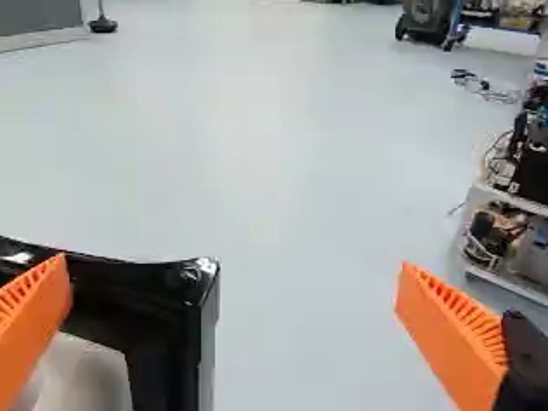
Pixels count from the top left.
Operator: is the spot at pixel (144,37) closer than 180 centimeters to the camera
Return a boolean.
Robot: False
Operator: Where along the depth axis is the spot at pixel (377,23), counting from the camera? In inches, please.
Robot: The spot at pixel (377,23) sits about 215.2 inches away.
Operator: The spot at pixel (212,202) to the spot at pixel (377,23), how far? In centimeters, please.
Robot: Approximately 474.6 centimeters.
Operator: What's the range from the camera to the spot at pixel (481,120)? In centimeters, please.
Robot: The spot at pixel (481,120) sits about 271.2 centimeters away.
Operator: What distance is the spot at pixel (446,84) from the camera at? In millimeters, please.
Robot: 3312 millimeters.
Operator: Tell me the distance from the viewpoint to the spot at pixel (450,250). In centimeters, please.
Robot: It's roughly 157.7 centimeters from the lens.
